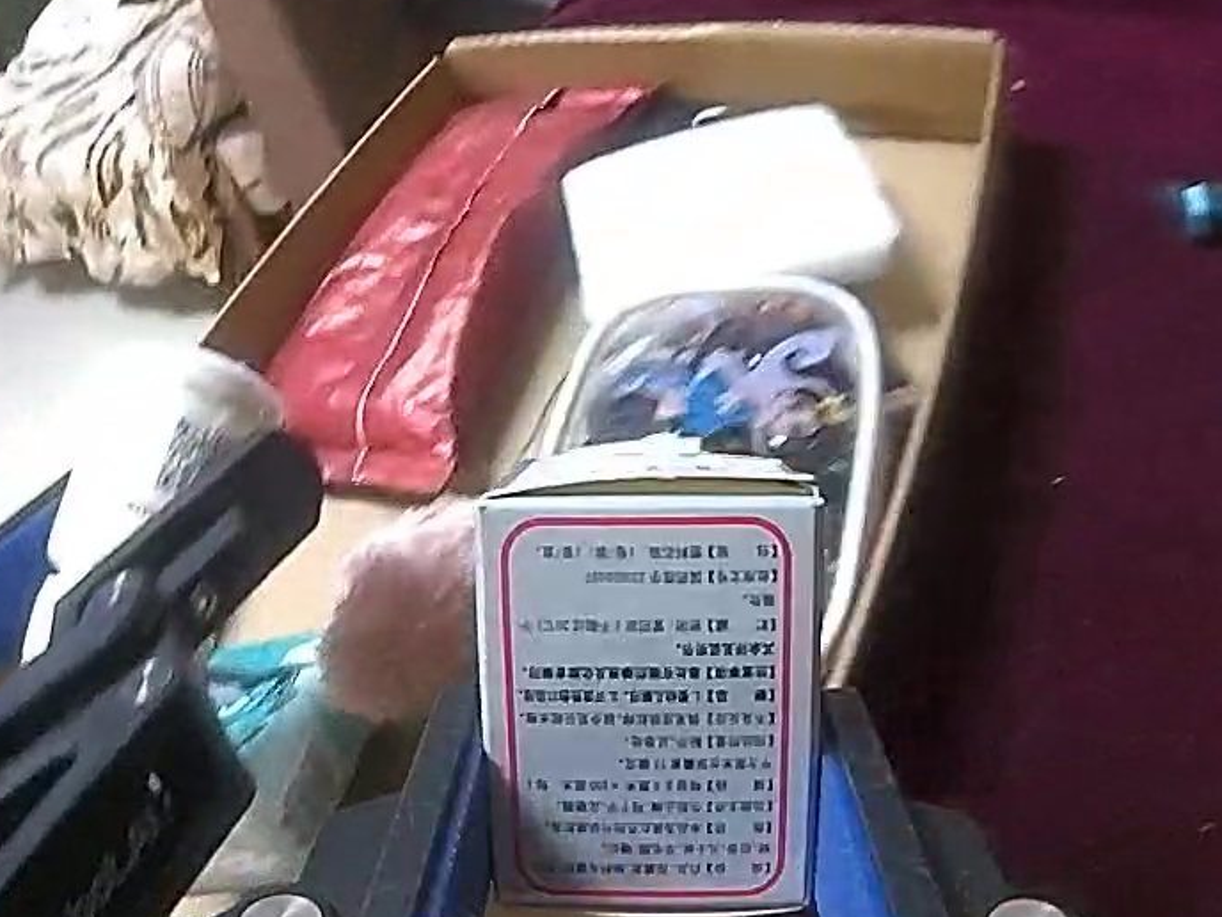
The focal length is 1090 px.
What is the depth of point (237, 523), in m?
0.152
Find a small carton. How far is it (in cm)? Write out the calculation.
Location: (650, 683)
Endpoints: (477, 675), (820, 678)
Span in pixels = √((820 − 477)² + (678 − 675)²) = 343 px
True span ≈ 3.4 cm
Distance from the camera = focal length × true span ÷ span in pixels = 1090 × 3.4 ÷ 343 = 10.8 cm
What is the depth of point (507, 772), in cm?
10.5
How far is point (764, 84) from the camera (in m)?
0.337
